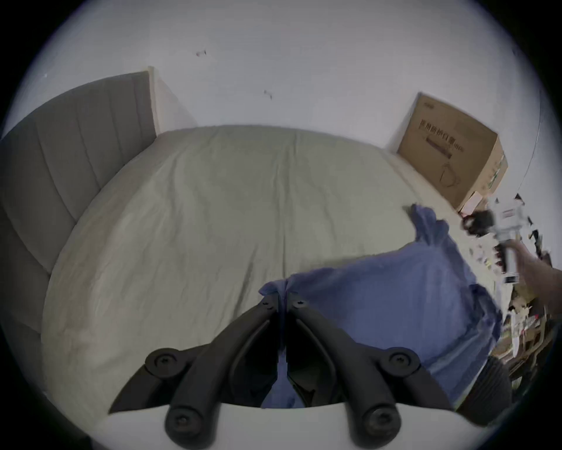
The spot at pixel <304, 212> is at a depth of 32.6 cm.
The range from the camera to the spot at pixel <259, 124> is 75.0 cm.
As the crow flies, the spot at pixel <259, 124> to the spot at pixel <215, 353> is 90.8 cm.
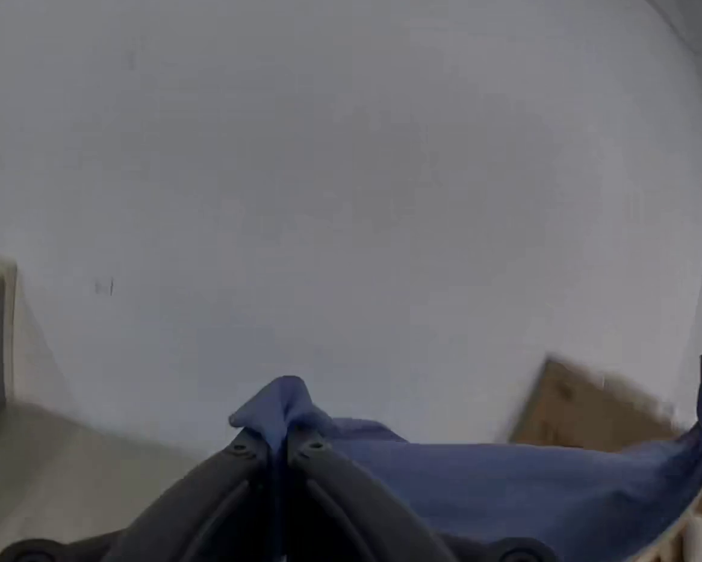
The spot at pixel <477, 303> is at a depth of 88.0 cm.
The range from the camera to the spot at pixel <91, 263> is 60.9 cm.
As the crow flies, the spot at pixel <477, 303> to the spot at pixel <165, 447> is 89.1 cm.
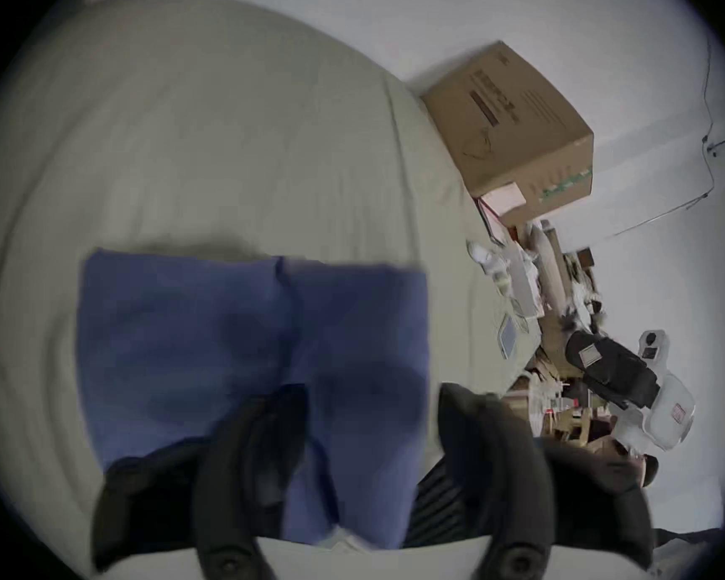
The spot at pixel <491, 367> is at a depth of 43.6 cm.
The range from the camera to the spot at pixel <502, 287> is 61.0 cm.
As the crow flies, the spot at pixel <333, 161> to the spot at pixel <230, 256> is 19.6 cm.
